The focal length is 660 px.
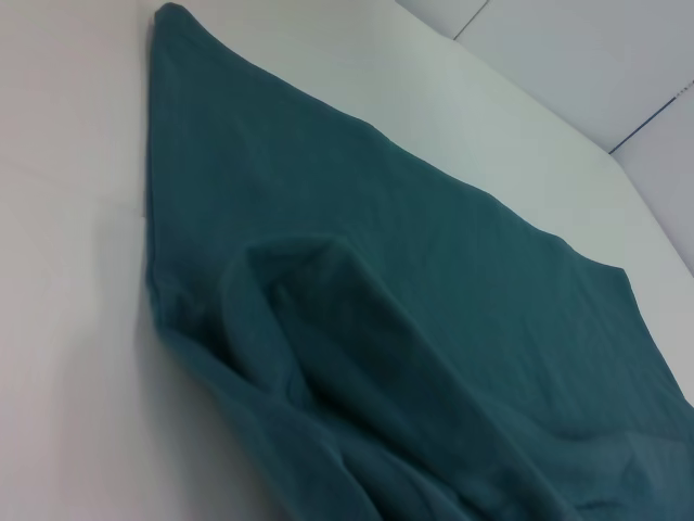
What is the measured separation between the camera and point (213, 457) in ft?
0.814

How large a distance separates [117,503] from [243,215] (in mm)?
170

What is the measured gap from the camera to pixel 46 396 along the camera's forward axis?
0.729 ft

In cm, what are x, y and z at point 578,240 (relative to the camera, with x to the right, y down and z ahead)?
(24.6, -2.5, 68.4)

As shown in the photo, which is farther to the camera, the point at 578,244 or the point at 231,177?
the point at 578,244

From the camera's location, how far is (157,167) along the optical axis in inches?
13.04

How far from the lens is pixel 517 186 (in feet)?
2.189

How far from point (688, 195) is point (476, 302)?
65.3 centimetres

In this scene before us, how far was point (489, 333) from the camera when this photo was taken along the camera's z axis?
0.435 m

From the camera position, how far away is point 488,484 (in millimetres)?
308

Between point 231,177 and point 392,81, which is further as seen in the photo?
point 392,81

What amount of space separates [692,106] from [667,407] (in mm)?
613

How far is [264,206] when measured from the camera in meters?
0.366

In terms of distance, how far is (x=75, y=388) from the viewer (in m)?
0.231

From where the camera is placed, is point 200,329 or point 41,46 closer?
point 200,329

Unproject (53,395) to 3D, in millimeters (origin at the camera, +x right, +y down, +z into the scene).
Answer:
(-96, 44, 224)

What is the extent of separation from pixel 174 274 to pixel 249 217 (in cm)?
7.3

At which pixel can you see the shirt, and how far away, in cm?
(435, 327), 39.8 cm
